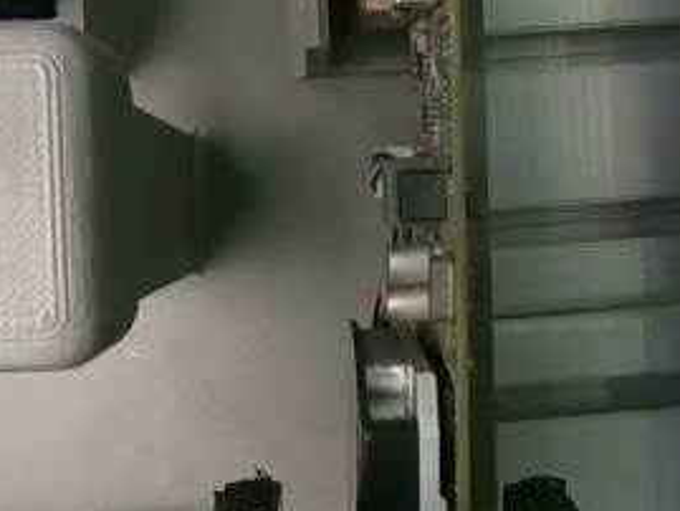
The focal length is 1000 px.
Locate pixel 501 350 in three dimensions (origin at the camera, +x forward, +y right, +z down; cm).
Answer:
(22.9, 3.7, 2.2)

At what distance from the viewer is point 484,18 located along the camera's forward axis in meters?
0.22

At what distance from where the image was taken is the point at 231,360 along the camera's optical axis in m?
0.22

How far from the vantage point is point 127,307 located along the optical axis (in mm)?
91

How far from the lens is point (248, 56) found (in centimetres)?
22.0

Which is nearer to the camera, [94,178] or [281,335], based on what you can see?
[94,178]

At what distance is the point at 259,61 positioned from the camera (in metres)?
0.22

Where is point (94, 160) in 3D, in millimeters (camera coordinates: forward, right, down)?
(83, -20, -8)

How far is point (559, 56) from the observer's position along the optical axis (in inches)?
8.80

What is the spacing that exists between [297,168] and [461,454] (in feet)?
0.30

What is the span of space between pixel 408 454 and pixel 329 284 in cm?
8.0

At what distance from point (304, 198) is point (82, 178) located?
14.1 centimetres

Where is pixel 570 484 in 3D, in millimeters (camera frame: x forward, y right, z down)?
(230, 53, 52)

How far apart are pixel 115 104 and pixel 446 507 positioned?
85 mm

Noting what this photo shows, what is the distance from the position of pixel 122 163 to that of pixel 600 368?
6.31 inches

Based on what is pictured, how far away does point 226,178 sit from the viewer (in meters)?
0.22

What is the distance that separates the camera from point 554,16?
22.3cm

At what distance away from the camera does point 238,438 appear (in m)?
0.23

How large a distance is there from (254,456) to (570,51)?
0.379 ft
